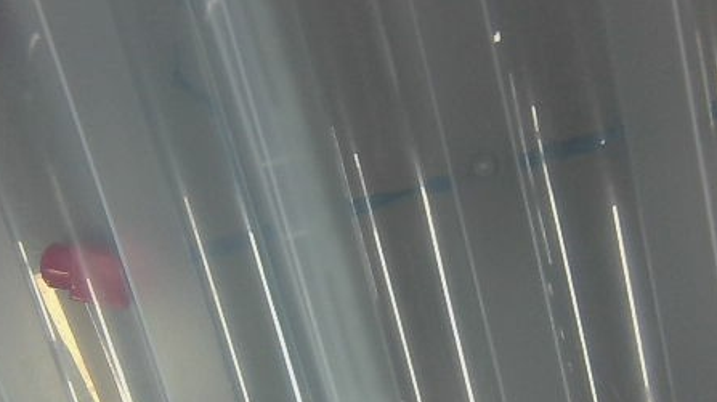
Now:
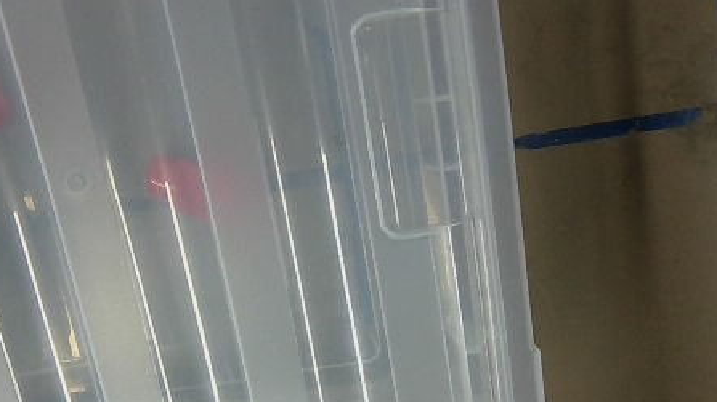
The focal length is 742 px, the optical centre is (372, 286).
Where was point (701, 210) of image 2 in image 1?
hidden
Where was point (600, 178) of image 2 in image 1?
hidden
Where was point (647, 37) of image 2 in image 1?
hidden
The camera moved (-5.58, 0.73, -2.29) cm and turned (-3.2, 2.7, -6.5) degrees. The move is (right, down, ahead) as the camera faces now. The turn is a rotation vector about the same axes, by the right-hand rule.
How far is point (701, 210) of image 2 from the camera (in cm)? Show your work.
Match in image 1: hidden, so can't triangulate
Depth ~ 48.4 cm
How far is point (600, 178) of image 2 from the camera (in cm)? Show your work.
Match in image 1: hidden, so can't triangulate
Depth ~ 47.7 cm
